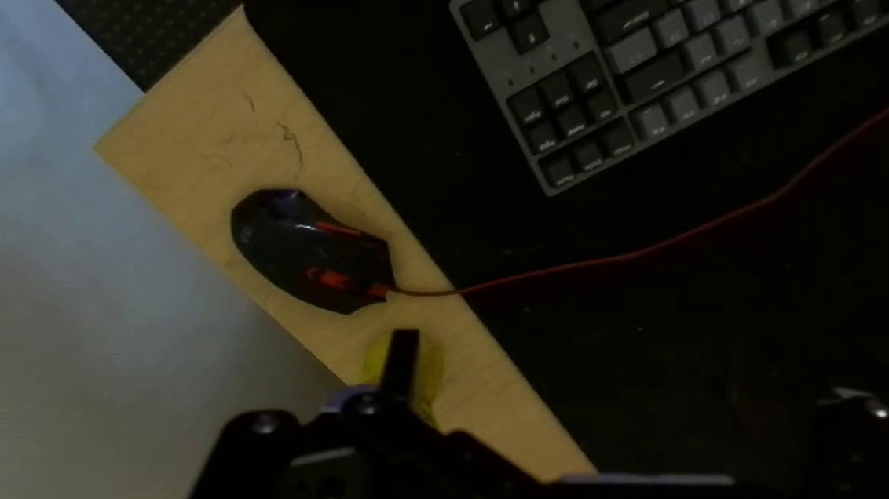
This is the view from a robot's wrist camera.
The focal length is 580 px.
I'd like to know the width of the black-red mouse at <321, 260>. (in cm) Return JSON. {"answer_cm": 5.9}
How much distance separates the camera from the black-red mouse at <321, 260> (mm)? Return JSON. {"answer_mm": 379}
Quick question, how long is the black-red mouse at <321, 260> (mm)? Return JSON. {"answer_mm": 116}
